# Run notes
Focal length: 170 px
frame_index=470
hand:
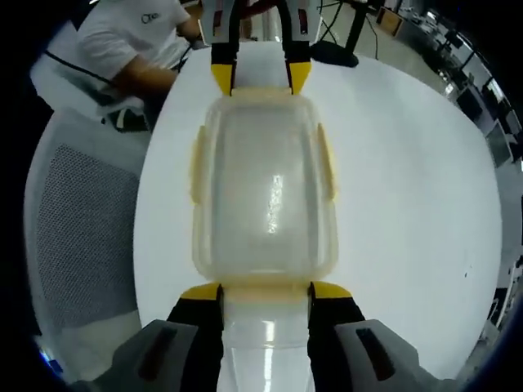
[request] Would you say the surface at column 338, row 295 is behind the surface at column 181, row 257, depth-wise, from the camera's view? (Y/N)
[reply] N
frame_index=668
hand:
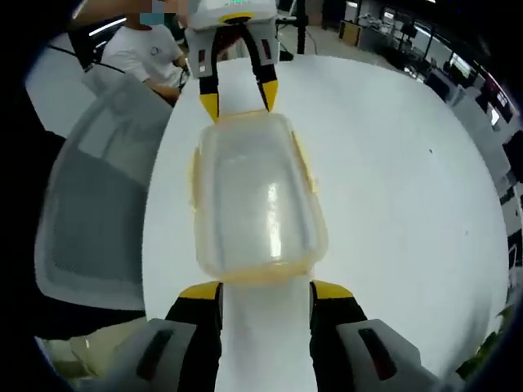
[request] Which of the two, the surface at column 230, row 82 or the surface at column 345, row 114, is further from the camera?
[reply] The surface at column 230, row 82 is further.
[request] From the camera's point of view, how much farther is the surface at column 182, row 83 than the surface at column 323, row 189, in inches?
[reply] Approximately 17.2 inches.
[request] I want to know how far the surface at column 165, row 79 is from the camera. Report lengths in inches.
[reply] The surface at column 165, row 79 sits about 22.6 inches away.
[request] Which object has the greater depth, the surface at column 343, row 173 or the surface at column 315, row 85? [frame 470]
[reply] The surface at column 315, row 85 is deeper.
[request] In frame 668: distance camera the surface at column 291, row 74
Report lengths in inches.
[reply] 14.8 inches.
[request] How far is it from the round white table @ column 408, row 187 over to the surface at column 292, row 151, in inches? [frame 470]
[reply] About 7.1 inches, straight-line.
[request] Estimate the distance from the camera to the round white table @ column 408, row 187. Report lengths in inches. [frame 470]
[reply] The round white table @ column 408, row 187 sits about 7.1 inches away.
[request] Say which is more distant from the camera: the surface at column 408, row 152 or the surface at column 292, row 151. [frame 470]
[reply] Farther: the surface at column 408, row 152
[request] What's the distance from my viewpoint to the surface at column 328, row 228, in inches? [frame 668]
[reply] That's 8.1 inches.
